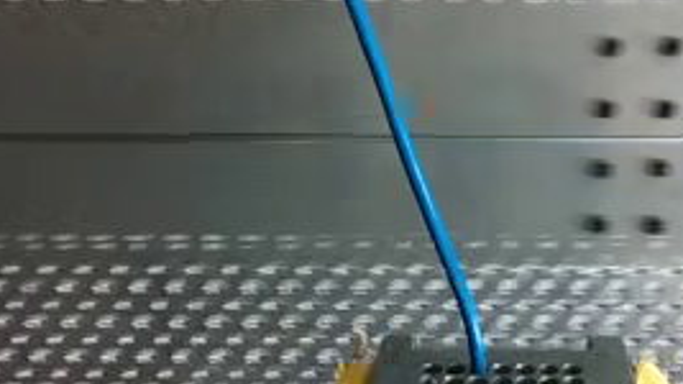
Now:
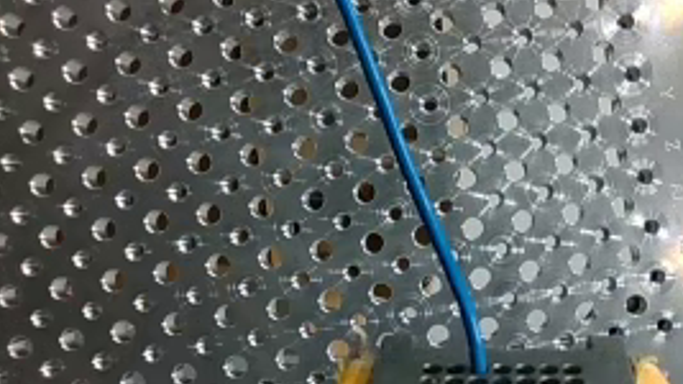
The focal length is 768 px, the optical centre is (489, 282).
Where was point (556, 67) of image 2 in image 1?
out of view
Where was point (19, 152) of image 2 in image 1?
out of view
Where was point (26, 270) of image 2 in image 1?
out of view
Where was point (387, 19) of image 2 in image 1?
out of view
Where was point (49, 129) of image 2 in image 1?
out of view
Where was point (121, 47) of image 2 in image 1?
out of view
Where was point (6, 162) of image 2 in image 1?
out of view
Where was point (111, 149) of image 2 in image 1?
out of view
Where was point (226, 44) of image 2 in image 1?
out of view
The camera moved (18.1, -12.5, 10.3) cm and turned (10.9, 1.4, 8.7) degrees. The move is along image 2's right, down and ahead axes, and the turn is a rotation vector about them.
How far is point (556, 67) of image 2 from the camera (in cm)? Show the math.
Same point in image 1: out of view, so can't triangulate
Depth by eye: about 30.1 cm
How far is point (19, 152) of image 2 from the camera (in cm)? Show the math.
Same point in image 1: out of view, so can't triangulate
Depth by eye: about 29.2 cm
